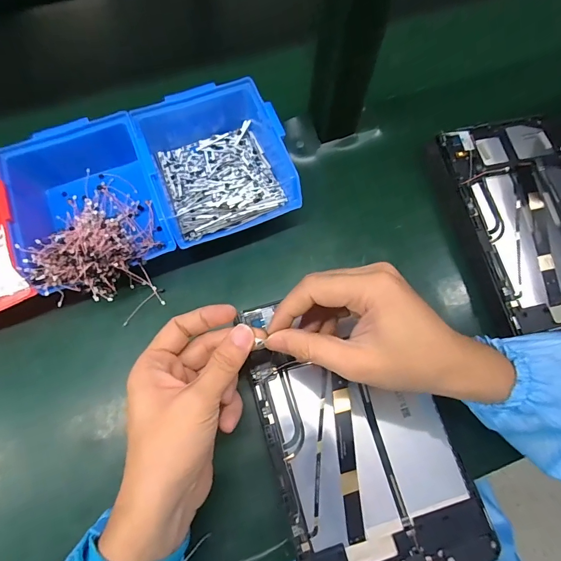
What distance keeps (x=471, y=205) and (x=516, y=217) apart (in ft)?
0.15

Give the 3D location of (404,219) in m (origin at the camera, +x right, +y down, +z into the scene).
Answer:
(0.128, -0.064, 0.384)

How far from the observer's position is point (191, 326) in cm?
27.5

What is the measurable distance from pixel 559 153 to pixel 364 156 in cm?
20.1

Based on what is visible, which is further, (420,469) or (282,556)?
(420,469)

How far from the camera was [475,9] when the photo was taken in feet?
2.18

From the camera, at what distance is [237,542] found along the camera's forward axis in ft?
0.98

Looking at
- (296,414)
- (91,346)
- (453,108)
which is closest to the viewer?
(296,414)

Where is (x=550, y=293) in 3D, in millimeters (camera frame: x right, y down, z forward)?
(248, 12, 341)

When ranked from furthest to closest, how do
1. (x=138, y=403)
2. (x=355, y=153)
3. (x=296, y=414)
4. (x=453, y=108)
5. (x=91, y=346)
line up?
(x=453, y=108) → (x=355, y=153) → (x=91, y=346) → (x=296, y=414) → (x=138, y=403)

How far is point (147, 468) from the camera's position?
0.710 ft

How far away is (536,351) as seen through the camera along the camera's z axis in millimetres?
256

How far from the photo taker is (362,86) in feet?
1.15

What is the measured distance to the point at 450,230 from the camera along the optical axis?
368 mm

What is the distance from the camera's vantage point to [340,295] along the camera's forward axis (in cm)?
23.1

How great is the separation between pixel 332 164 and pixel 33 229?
0.985ft

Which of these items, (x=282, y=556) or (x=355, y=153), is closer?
(x=282, y=556)

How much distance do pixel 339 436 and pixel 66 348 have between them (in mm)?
257

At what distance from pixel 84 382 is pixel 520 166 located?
47.9 cm

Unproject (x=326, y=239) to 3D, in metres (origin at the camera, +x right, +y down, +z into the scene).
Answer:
(0.047, -0.043, 0.383)

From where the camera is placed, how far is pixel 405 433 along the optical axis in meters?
0.38

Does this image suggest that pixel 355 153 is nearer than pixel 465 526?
No

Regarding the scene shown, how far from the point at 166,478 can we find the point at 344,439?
15.1 cm
